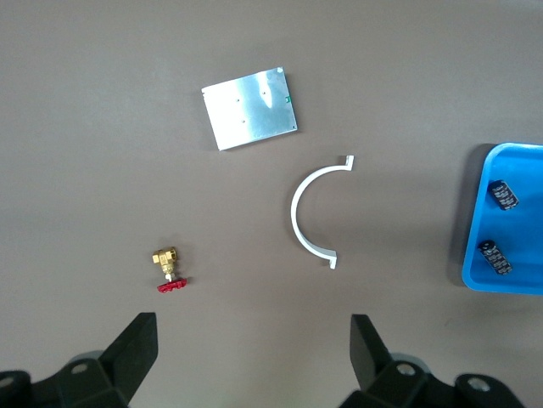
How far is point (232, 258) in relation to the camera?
603 mm

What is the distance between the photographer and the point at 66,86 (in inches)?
21.21

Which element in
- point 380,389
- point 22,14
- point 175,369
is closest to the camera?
point 380,389

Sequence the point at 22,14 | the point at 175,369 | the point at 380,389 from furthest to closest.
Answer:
the point at 175,369
the point at 22,14
the point at 380,389

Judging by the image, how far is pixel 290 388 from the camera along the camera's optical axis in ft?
2.159

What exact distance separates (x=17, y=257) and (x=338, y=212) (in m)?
0.589

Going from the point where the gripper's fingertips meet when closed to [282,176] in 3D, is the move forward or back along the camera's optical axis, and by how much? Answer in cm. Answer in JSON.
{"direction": "forward", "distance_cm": 41.0}

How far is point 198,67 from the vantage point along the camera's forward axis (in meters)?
0.536

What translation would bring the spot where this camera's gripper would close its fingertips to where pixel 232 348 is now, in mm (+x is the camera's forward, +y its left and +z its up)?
(475, 70, -213)

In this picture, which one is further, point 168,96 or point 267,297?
point 267,297

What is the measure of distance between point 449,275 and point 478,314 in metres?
0.106

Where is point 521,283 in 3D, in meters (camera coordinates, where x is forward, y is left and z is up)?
(0.599, -0.454, -0.139)

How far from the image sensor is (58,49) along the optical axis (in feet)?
1.731

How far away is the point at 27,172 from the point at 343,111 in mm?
553

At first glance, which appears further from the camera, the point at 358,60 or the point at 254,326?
the point at 254,326

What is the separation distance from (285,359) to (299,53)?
1.840 ft

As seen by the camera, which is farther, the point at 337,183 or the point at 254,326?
the point at 254,326

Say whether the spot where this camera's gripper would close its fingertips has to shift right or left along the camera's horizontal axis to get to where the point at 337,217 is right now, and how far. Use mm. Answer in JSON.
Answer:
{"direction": "right", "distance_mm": 123}

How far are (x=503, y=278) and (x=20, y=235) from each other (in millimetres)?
885

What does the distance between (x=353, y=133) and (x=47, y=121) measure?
0.517 metres

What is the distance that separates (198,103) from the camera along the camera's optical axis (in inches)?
21.55

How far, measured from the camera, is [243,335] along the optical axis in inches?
24.93

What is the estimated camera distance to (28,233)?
1.924 ft

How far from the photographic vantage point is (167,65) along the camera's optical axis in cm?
53.5

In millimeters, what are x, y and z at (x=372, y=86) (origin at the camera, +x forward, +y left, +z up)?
(545, -163, 202)

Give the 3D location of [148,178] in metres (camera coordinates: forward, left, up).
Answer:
(0.571, 0.220, 0.050)

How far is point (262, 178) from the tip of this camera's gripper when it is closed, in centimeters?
42.5
